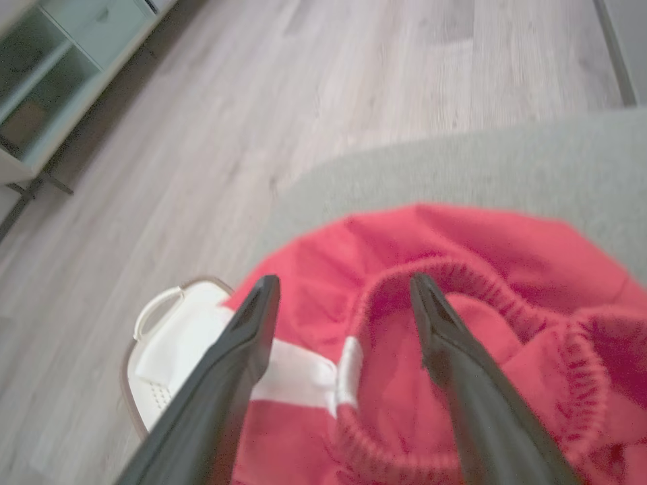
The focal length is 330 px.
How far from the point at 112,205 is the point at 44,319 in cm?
44.4

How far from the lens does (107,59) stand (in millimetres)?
1487

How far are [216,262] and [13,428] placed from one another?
73.2 centimetres

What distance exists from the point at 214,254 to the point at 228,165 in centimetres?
33.2

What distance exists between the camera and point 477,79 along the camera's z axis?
811 mm

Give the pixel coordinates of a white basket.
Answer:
(175, 358)

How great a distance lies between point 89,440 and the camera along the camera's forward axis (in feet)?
2.45

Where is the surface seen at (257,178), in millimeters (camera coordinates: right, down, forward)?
(-190, -183, 972)

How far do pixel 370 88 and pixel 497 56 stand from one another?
34.1 cm

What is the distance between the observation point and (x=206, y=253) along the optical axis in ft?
2.96

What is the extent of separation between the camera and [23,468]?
790 millimetres

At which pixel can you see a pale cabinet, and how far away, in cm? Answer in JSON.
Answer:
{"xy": [14, 88], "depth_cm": 137.5}

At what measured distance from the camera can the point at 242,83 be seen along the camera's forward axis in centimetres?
132.5

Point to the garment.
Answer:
(493, 351)

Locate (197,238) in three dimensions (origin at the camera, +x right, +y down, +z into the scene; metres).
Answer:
(-0.353, -0.010, 0.949)

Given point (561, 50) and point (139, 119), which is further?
point (139, 119)

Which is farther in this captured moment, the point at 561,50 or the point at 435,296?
the point at 561,50

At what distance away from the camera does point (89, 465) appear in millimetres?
708

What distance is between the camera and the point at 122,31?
5.056 feet

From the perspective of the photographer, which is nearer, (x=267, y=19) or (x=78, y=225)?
(x=78, y=225)

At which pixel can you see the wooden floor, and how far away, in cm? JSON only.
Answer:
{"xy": [317, 100], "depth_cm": 105.2}
